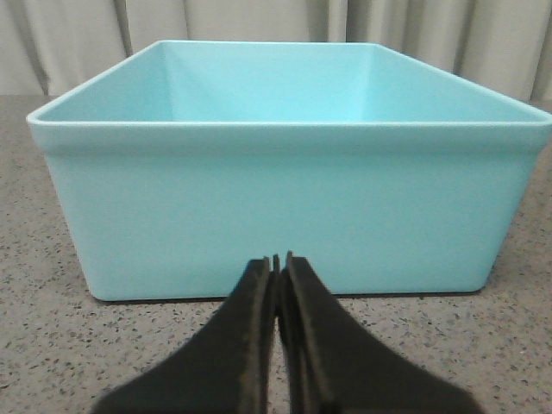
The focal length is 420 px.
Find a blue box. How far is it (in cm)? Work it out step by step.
Position in the image: (285, 198)
Edges: (50, 173), (535, 161)
Size in the image = √((535 - 50)² + (173 - 161)²) = 485 px
Actual size ≈ 22.1 cm
Depth = focal length · actual size / size in the image = 420 · 22.1 / 485 = 19.1 cm
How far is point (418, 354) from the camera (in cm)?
20.0
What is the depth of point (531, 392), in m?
0.183
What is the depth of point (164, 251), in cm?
21.1
